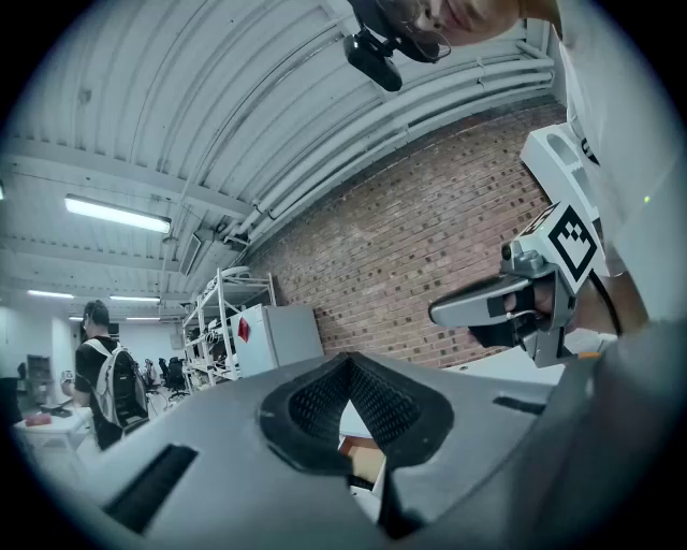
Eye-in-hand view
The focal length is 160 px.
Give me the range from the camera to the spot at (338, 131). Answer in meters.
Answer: ~1.296 m
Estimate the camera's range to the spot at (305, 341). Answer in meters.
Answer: ~1.238 m
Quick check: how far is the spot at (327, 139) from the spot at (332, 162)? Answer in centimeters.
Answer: ~39.0 cm
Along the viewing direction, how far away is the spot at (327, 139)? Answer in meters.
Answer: ~1.350 m
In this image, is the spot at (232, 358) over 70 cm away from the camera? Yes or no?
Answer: Yes
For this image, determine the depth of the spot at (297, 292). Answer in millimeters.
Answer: ~1679 mm
